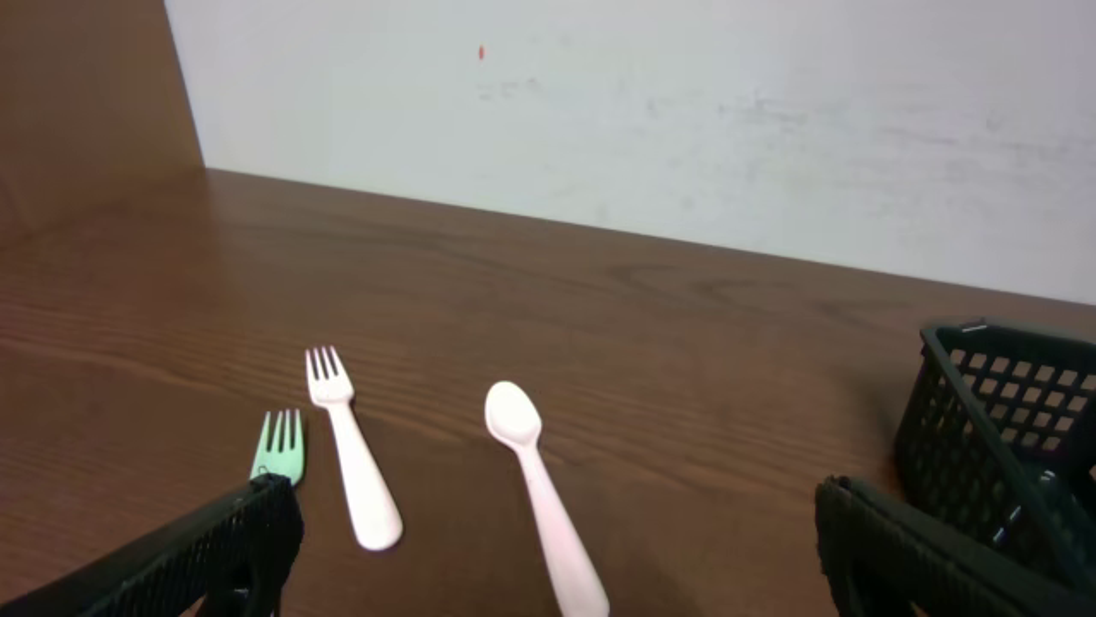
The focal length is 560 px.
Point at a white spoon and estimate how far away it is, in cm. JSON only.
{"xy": [511, 412], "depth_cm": 34.4}
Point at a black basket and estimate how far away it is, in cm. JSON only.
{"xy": [995, 444], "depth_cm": 23.4}
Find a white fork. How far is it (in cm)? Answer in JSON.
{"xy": [374, 515], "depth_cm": 27.8}
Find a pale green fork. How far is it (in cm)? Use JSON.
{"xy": [279, 455], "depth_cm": 30.5}
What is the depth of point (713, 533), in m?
0.292
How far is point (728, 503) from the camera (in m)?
0.311
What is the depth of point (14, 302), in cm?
41.1
